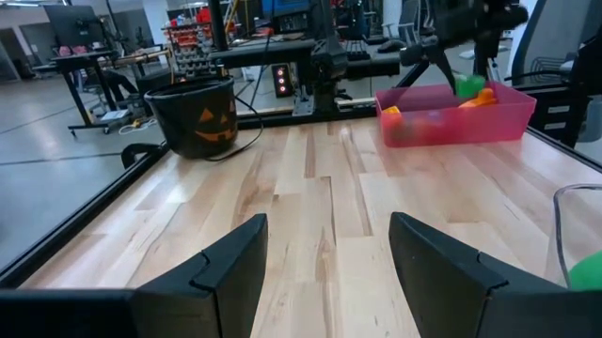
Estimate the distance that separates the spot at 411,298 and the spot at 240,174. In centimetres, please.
46.5
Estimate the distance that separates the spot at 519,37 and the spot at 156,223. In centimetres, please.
204.3
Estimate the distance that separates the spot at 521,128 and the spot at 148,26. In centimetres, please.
533.0
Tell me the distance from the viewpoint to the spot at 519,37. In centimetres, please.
166.6
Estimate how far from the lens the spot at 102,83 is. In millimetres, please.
3722
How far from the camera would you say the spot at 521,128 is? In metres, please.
0.514
